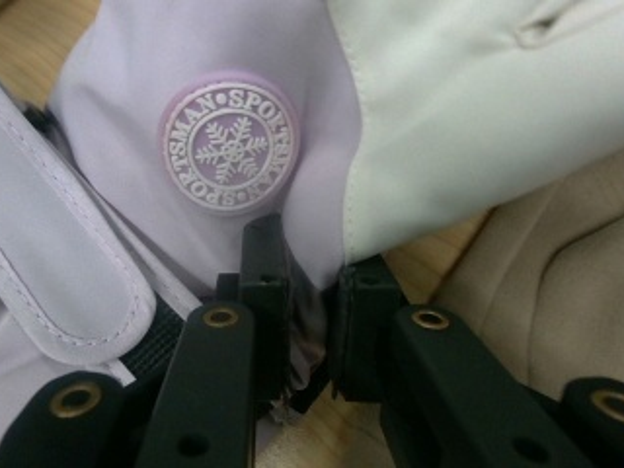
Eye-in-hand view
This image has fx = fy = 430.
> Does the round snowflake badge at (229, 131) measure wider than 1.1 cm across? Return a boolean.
true
